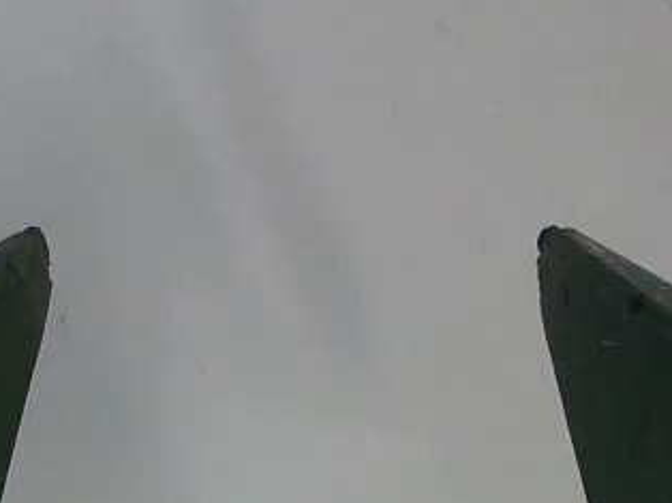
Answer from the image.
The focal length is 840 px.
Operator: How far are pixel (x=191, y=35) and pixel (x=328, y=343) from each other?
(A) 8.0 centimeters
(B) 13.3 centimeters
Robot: B
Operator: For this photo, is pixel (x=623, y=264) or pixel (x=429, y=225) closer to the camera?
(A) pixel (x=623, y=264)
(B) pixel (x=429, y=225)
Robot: A
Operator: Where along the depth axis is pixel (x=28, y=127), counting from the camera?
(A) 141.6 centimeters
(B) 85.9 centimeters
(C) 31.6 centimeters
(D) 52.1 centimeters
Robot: C
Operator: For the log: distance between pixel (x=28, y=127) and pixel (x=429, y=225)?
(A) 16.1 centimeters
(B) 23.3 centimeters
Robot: A
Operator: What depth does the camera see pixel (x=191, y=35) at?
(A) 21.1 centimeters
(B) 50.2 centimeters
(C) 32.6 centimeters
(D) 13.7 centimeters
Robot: C
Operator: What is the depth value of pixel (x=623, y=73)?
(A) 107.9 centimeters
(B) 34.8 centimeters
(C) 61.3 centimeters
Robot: B
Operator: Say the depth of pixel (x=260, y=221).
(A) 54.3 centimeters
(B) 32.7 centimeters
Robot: B
